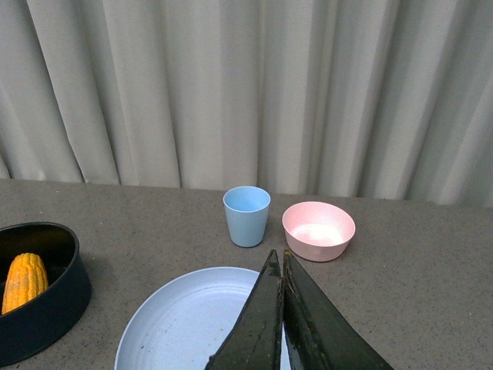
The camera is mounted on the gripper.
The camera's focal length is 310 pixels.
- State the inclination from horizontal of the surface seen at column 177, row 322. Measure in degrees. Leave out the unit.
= 3
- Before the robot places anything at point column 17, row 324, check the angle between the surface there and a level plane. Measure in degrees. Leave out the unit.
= 83
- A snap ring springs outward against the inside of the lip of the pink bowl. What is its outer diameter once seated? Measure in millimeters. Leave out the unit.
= 115
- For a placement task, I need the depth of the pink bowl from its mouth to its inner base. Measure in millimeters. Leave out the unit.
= 44
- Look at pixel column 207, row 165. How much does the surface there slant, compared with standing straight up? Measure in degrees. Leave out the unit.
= 3
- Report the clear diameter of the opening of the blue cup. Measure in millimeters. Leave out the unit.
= 72
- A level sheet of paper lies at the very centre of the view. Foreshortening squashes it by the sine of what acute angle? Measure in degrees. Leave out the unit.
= 30
